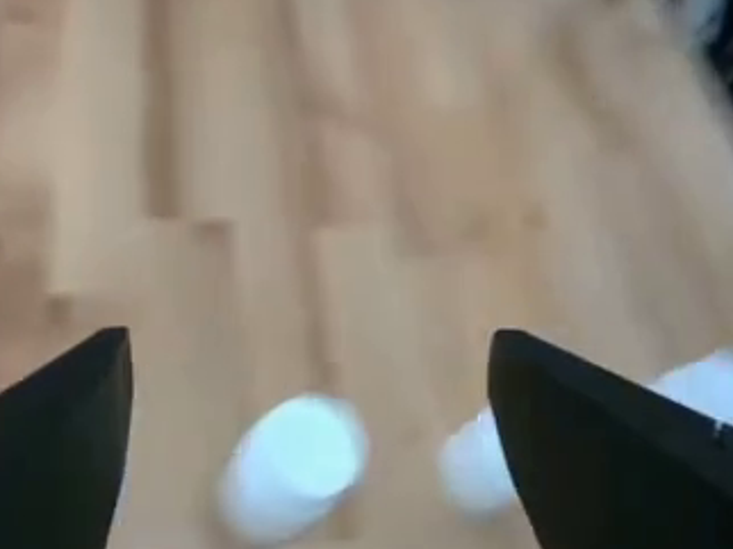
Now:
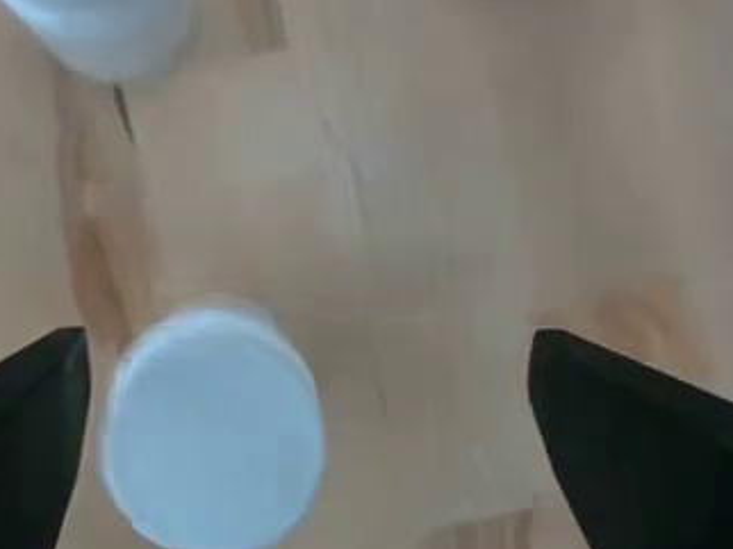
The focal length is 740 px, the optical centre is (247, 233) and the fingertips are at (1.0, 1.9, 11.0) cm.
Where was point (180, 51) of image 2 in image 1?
[297, 536]
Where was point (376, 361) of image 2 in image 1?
out of view
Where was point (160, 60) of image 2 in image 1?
[286, 538]
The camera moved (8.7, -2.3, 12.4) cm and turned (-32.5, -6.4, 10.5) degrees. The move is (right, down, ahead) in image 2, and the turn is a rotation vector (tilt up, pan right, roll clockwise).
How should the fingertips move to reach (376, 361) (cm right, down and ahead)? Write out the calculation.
Same point in image 1: out of view, so can't triangulate
Depth by eye: about 18.9 cm
Right of the camera = (x - centre x) * depth / focal length = (376 - 247) * 18.9 / 740 = 3.3 cm
Down from the camera = (y - centre y) * depth / focal length = (361 - 233) * 18.9 / 740 = 3.3 cm
Offset = (right, down, depth) - fingertips = (3.3, 3.3, 18.9) - (1.0, 1.9, 11.0) = (2.3, 1.4, 7.9) cm
If I closed now, would that point be between the fingertips? no
